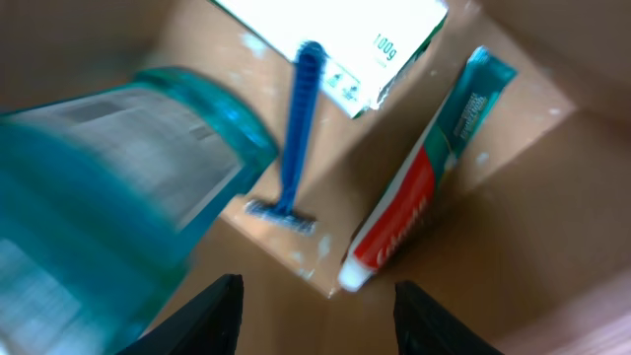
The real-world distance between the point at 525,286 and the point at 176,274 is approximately 0.12 meters.
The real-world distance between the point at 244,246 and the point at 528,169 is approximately 0.17 meters.
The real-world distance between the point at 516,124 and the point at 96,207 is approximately 0.18 meters.
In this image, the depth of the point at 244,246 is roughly 0.21 meters.
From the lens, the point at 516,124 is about 0.16 meters away.
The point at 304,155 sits 0.17 meters from the camera.
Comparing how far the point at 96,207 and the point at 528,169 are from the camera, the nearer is the point at 96,207.
